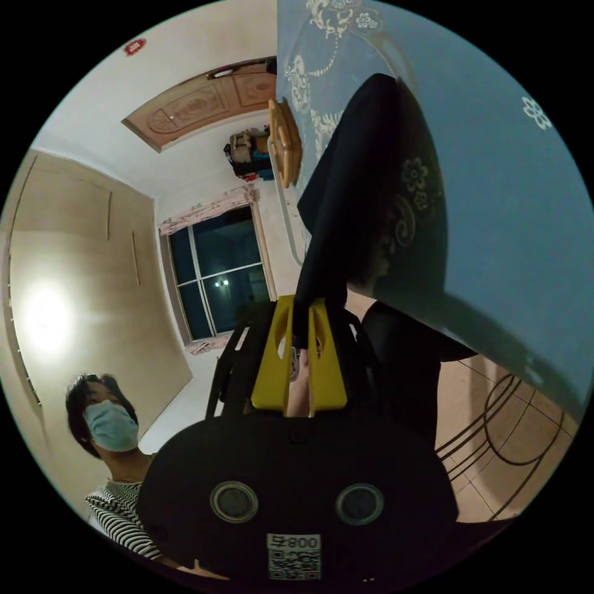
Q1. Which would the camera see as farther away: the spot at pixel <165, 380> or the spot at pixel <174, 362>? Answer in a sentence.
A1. That would be the spot at pixel <174, 362>.

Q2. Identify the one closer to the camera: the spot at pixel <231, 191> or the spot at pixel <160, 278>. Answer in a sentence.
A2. The spot at pixel <231, 191> is closer to the camera.

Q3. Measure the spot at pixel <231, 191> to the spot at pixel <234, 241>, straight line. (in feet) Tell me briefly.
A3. About 3.1 ft apart.

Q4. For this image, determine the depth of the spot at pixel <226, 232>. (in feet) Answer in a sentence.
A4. It's 10.1 ft away.

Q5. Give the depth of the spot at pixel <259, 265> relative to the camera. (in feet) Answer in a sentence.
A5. That's 10.5 ft.

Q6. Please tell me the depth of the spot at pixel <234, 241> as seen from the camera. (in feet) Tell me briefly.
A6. Looks like 10.2 ft.

